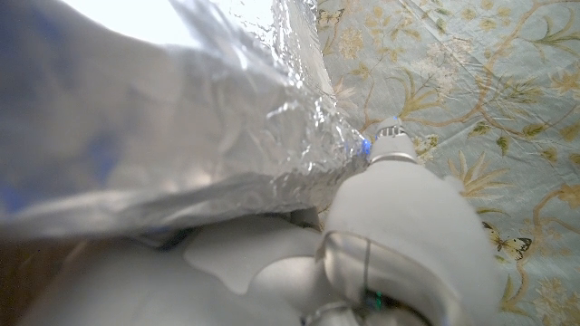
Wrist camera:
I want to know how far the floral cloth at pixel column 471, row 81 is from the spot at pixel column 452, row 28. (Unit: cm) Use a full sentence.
The estimated distance from the spot at pixel column 452, row 28 to the floral cloth at pixel column 471, row 81 is 13.9 cm.

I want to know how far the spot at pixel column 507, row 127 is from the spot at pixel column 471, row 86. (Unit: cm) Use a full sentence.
The estimated distance from the spot at pixel column 471, row 86 to the spot at pixel column 507, row 127 is 10.9 cm.

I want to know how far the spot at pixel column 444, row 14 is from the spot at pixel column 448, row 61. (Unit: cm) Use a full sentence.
The estimated distance from the spot at pixel column 448, row 61 to the spot at pixel column 444, row 14 is 12.1 cm.

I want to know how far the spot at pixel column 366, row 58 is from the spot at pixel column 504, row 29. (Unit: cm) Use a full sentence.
The estimated distance from the spot at pixel column 504, row 29 to the spot at pixel column 366, row 58 is 29.8 cm.

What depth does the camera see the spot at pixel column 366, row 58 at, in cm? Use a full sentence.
The depth of the spot at pixel column 366, row 58 is 55.3 cm.

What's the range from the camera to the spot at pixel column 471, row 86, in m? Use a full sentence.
The spot at pixel column 471, row 86 is at a depth of 0.461 m.

